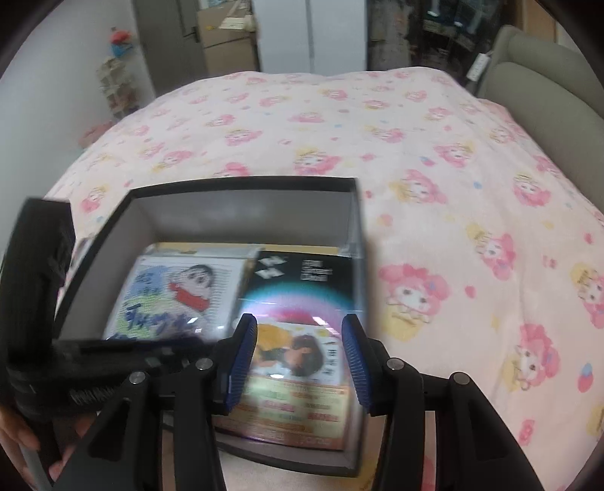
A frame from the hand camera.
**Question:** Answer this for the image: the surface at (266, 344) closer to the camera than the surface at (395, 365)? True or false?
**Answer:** false

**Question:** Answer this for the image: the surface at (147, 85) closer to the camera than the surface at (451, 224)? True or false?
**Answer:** false

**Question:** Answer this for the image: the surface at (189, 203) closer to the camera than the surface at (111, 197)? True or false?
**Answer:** true

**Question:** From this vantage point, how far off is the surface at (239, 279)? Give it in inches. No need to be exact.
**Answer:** 9

